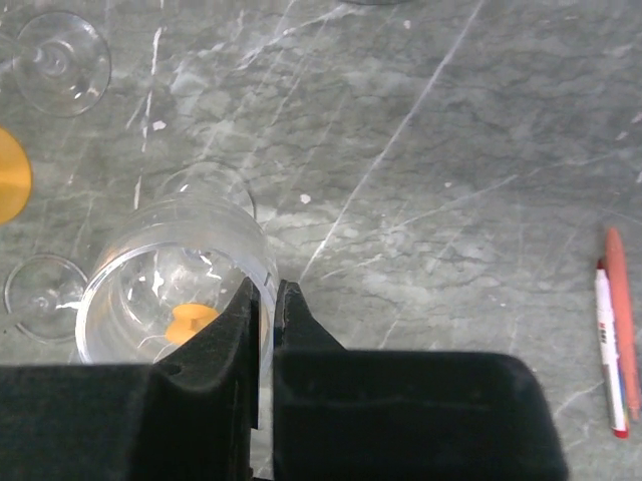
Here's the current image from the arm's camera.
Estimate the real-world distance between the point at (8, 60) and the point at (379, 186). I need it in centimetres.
26.8 cm
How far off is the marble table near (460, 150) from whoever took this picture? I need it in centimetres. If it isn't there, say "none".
29.9 cm
